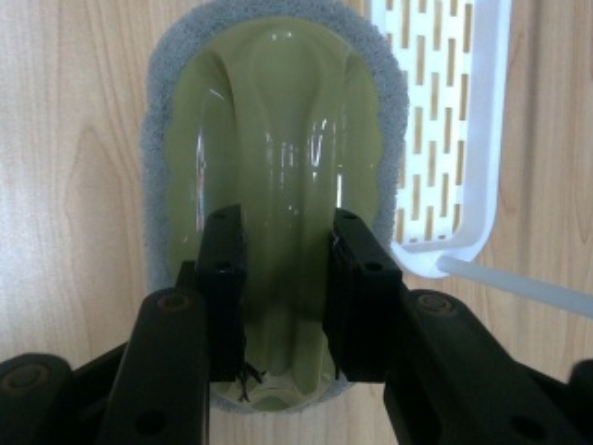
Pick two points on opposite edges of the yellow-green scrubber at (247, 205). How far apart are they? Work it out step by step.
Physical span ≈ 7.7 cm
Edge pixels: (145, 205), (393, 205)
Span in the image = 393 − 145 = 248 px
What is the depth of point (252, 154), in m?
0.09
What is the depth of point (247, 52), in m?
0.09
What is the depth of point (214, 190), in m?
0.10
